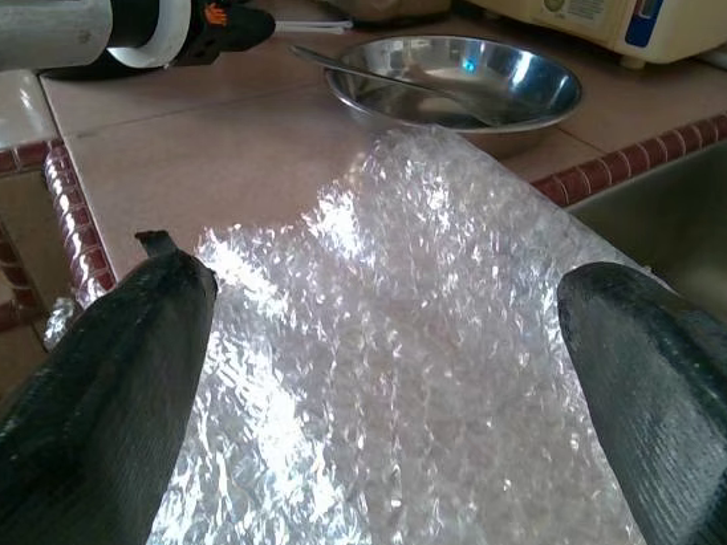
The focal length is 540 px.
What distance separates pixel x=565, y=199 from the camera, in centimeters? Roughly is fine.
Close to 30 cm.
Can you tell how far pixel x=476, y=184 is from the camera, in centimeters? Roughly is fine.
Close to 21 cm.
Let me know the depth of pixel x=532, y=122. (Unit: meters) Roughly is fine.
About 0.29 m.
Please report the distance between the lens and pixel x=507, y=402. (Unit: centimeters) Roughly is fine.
15 cm.
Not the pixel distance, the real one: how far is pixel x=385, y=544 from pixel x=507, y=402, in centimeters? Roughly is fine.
About 5 cm apart.
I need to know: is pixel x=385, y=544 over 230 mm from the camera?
no
